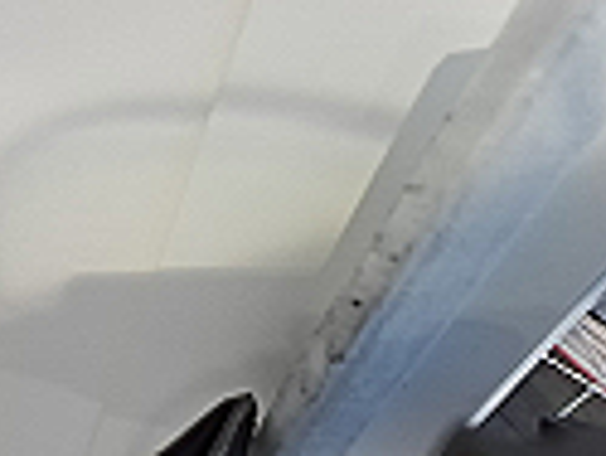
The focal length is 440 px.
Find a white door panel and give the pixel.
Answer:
(496, 220)

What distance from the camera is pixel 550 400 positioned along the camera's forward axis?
2031 millimetres

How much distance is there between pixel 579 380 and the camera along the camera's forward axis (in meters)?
2.297

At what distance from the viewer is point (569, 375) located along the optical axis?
231.1 centimetres

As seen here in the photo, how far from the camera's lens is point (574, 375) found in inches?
91.08
